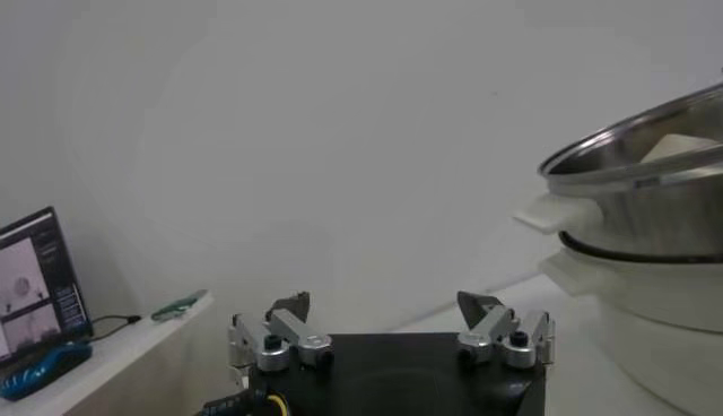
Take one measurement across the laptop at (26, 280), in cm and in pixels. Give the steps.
Actual span ≈ 22.9 cm
Opposite edges: (9, 224), (45, 342)
Span in the image = √((45 - 9)² + (342 - 224)²) = 123 px
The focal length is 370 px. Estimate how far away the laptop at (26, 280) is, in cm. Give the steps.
Depth = focal length · actual span / span in the image = 370 · 22.9 / 123 = 68.9 cm
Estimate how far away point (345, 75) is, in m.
0.65
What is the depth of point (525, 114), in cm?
63.2
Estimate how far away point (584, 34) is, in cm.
60.6
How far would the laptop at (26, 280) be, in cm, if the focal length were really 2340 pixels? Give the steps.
Depth = focal length · actual span / span in the image = 2340 · 22.9 / 123 = 435.7 cm
